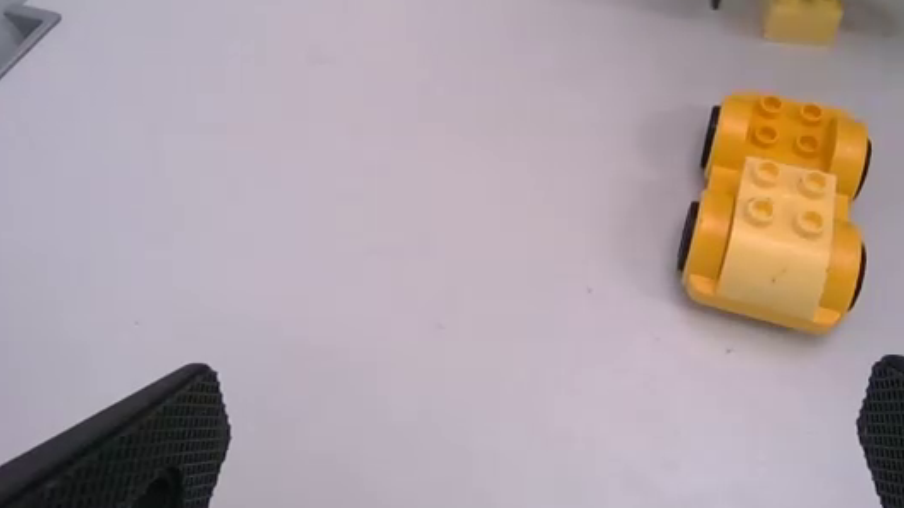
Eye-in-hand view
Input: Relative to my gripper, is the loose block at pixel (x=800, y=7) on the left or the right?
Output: right
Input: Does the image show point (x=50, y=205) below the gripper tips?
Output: no
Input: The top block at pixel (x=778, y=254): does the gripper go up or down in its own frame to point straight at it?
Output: down
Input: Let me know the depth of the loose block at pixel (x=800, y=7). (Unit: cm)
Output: 30.9 cm
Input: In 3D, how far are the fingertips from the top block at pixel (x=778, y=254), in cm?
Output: 14.3 cm
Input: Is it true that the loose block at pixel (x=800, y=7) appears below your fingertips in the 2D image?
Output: no
